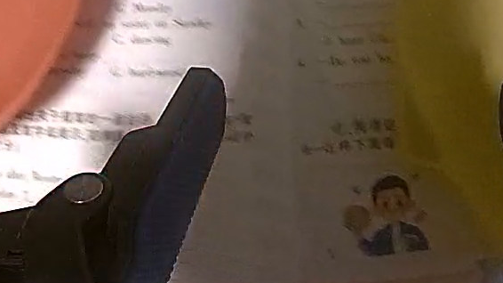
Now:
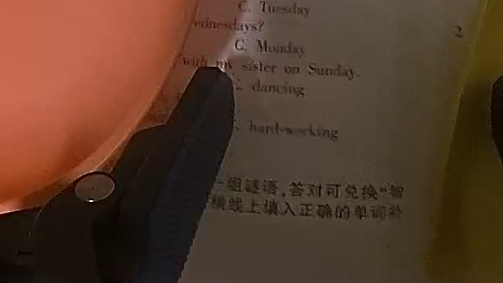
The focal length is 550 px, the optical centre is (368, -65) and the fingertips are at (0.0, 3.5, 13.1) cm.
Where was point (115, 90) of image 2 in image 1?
[41, 58]
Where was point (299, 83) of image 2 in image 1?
[166, 34]
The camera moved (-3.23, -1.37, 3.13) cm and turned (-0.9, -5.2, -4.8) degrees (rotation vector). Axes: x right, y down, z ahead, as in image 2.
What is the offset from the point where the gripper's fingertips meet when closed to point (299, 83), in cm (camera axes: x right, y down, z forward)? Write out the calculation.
Same point in image 1: (166, 34)
Lens distortion: too large to triangulate
Depth by eye ≈ 13.3 cm
Right of the camera = (x − centre x) × depth / focal length = (299 − 368) × 13.3 / 550 = -1.7 cm
Down from the camera = (y − centre y) × depth / focal length = (83 − (-65)) × 13.3 / 550 = 3.6 cm
Offset = (right, down, depth) − fingertips = (-1.7, 3.6, 13.3) − (0.0, 3.5, 13.1) = (-1.7, 0.1, 0.2) cm
Is that point where the fingertips would close? yes
